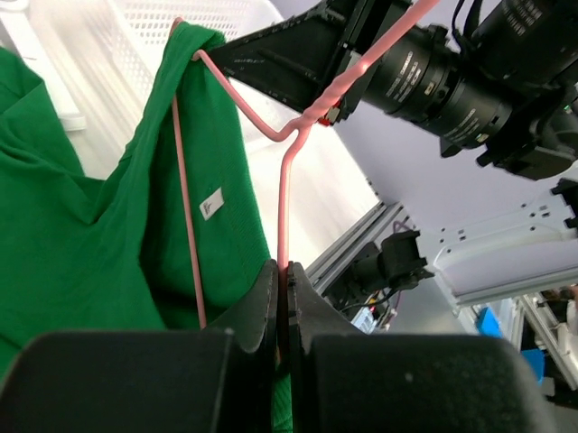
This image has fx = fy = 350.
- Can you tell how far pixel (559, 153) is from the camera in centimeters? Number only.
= 25.6
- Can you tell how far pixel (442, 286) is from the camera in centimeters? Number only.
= 87.1
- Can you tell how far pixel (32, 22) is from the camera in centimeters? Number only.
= 43.8
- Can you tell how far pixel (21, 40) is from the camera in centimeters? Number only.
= 40.0
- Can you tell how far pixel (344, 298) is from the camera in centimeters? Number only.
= 61.2
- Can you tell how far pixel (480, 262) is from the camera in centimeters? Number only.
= 82.8
